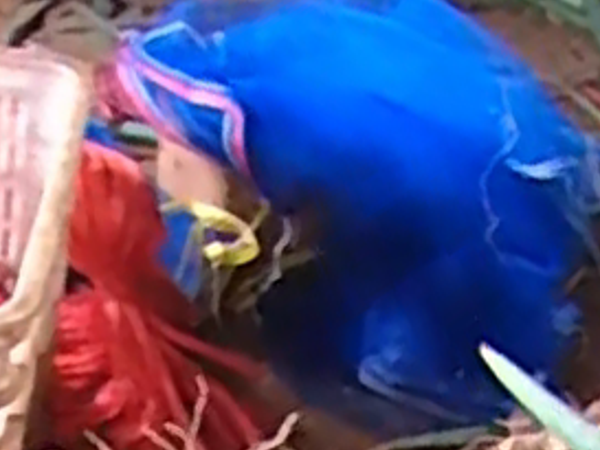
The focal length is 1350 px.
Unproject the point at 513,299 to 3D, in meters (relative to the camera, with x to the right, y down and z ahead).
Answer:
(0.184, 0.065, 1.166)

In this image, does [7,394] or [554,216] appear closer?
[7,394]

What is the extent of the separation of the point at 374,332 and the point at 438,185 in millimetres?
135

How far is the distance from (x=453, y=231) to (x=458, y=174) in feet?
0.154

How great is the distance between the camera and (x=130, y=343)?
3.502ft

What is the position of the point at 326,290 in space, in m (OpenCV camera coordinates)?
(0.023, 0.058, 1.179)

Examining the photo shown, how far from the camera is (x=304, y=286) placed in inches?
46.68

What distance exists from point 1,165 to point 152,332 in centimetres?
17.4

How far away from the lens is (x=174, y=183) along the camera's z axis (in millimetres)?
1335

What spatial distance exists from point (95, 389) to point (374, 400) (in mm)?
235

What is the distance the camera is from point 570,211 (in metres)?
1.171

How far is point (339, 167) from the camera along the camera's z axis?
114.2cm

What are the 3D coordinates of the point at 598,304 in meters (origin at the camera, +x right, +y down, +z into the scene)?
(0.314, 0.083, 1.420)

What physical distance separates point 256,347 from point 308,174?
0.177 meters

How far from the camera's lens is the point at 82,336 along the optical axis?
113.0cm

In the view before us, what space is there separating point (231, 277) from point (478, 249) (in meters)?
0.220

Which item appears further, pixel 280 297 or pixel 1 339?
pixel 280 297

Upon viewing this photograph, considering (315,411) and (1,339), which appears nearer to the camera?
(1,339)

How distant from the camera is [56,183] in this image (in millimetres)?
850

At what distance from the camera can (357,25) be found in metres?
1.262

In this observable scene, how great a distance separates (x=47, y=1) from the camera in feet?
5.142
